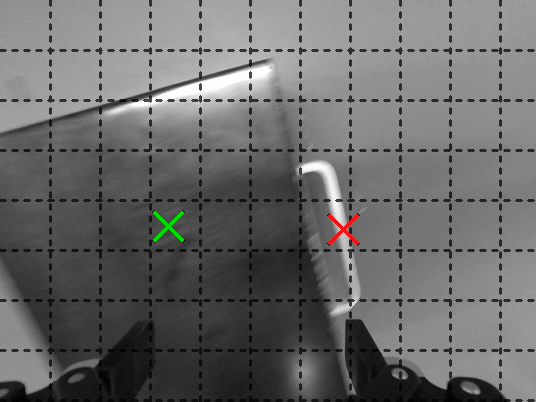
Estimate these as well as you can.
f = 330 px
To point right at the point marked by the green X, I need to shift 7.2 cm left and 3.6 cm up.
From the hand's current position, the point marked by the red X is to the right.
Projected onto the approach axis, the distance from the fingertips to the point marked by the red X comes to 32.6 cm.
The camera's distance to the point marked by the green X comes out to 26.1 cm.
